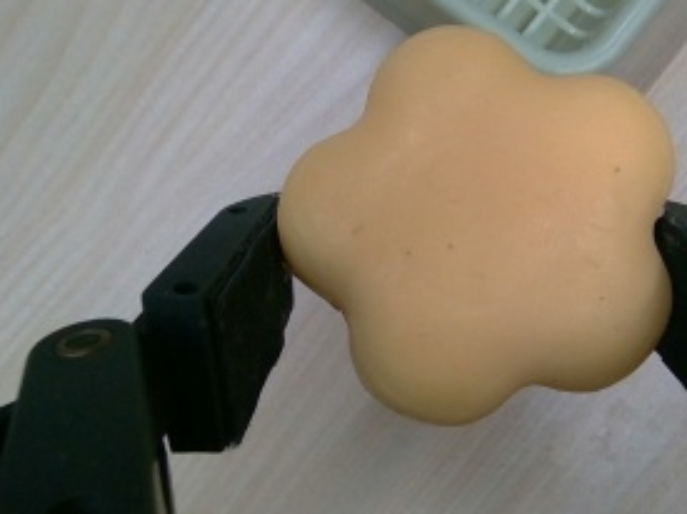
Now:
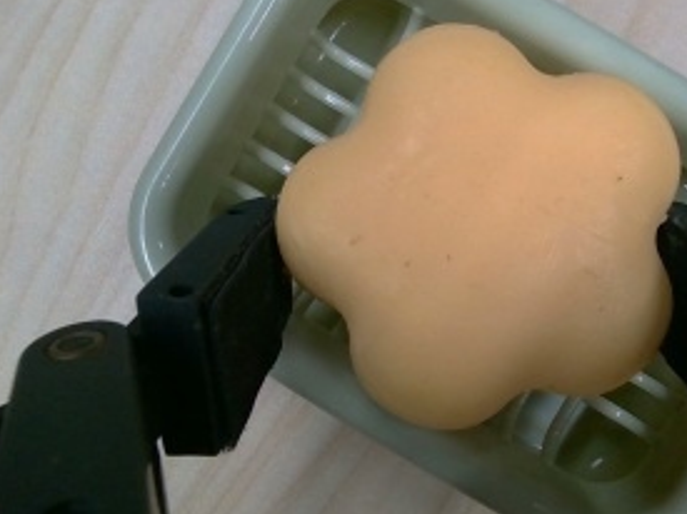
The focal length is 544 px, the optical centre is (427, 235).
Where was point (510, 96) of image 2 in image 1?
moved
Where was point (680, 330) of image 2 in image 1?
on the gripper
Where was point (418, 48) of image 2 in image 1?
moved
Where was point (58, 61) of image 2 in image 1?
out of view
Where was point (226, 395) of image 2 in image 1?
on the gripper
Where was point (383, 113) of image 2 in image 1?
moved
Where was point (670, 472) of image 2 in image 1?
[603, 27]
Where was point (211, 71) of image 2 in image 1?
out of view
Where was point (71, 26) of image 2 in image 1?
out of view
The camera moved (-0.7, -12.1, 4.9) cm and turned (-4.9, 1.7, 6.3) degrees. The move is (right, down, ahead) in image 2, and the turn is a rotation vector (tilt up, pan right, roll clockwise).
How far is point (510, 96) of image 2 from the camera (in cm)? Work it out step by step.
Same point in image 1: it moved, so can't triangulate
Depth by eye ≈ 8.3 cm
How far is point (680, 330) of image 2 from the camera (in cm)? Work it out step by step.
Same point in image 1: it moves with the camera, so can't triangulate
Depth by eye ≈ 8.6 cm
